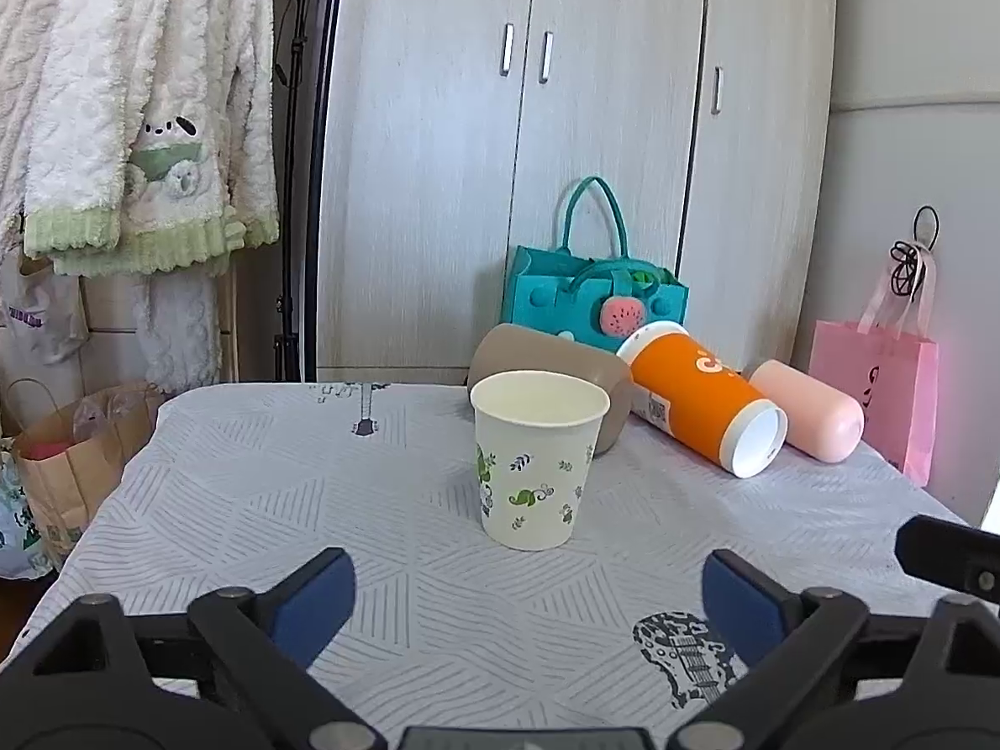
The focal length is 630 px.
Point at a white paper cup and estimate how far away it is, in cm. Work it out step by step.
Location: (535, 508)
Opposite edges: (498, 542), (548, 372)
Size in pixels = sqrt((548 - 498)^2 + (542 - 372)^2) = 177 px
Real size: about 9.6 cm
Distance = focal length * real size / size in pixels = 630 * 9.6 / 177 = 34.2 cm
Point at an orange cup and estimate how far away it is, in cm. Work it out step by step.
Location: (689, 394)
Opposite edges: (670, 434), (726, 367)
Size in pixels = sqrt((726 - 670)^2 + (434 - 367)^2) = 87 px
Real size: about 6.5 cm
Distance = focal length * real size / size in pixels = 630 * 6.5 / 87 = 47.1 cm
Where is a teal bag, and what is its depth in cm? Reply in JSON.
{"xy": [558, 292], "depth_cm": 94.5}
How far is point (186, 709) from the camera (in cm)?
5.9
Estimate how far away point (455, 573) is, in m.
0.295
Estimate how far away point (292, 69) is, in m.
1.087
